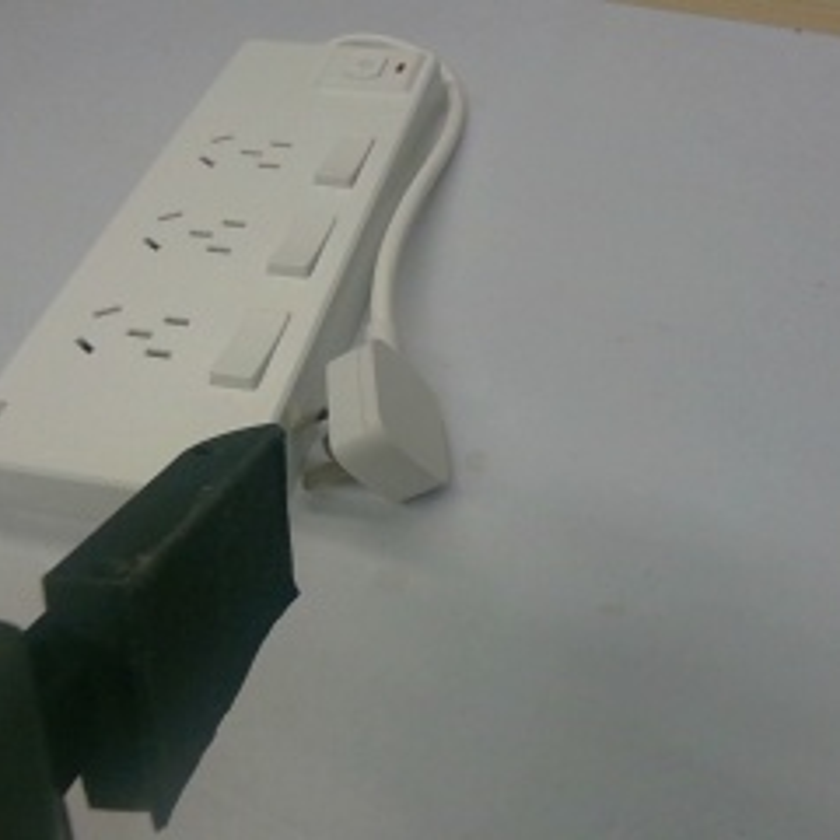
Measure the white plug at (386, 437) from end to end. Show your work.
Physical size ≈ 4.1 cm
Edge pixels: (357, 351), (406, 497)
Size in the image = √((406 - 357)² + (497 - 351)²) = 154 px
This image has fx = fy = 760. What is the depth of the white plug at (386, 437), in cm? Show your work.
Distance = focal length · physical size / size in the image = 760 · 4.1 / 154 = 20.2 cm
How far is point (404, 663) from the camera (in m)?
0.19
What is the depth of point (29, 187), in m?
0.31
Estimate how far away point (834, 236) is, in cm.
27.2
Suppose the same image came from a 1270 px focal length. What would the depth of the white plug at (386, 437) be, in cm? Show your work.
Distance = focal length · physical size / size in the image = 1270 · 4.1 / 154 = 33.8 cm
